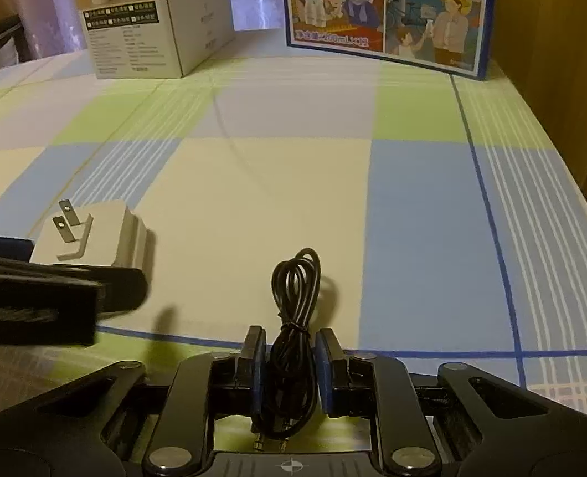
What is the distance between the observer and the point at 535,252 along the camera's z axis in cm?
20.8

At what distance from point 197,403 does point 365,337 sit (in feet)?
0.398

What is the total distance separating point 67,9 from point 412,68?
140.2 cm

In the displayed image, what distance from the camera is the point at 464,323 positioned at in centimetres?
18.2

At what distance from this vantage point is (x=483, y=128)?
30.1 centimetres

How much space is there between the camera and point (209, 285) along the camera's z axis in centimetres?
21.0

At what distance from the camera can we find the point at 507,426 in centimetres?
6.1

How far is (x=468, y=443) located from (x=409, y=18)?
0.396m

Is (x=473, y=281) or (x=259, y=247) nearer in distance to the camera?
(x=473, y=281)

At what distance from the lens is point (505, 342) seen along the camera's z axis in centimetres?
17.2

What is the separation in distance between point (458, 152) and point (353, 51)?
0.657 ft

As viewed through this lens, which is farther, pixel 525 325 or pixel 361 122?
pixel 361 122

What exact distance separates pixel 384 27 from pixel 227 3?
0.659ft

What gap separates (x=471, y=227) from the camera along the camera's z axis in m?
0.225

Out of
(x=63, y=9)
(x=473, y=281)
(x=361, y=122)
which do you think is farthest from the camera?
(x=63, y=9)

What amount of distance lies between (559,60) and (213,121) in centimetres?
50.5

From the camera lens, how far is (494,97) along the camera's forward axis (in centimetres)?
33.8

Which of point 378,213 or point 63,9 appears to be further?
point 63,9

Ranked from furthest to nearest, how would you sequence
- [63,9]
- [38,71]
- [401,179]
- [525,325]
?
1. [63,9]
2. [38,71]
3. [401,179]
4. [525,325]

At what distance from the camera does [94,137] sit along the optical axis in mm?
333

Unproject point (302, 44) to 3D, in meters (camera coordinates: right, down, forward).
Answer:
(0.010, -0.221, 0.437)

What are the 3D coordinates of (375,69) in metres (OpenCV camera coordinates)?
(0.082, -0.169, 0.385)

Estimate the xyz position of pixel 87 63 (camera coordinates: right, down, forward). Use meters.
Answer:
(-0.288, -0.245, 0.492)
